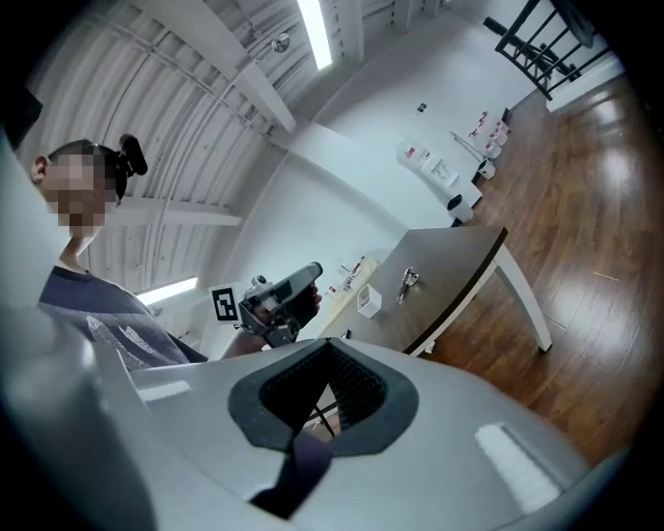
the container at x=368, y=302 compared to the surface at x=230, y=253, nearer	container at x=368, y=302
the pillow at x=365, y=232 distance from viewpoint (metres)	pillow not visible
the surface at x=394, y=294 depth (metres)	0.6
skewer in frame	no
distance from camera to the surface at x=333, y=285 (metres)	2.3
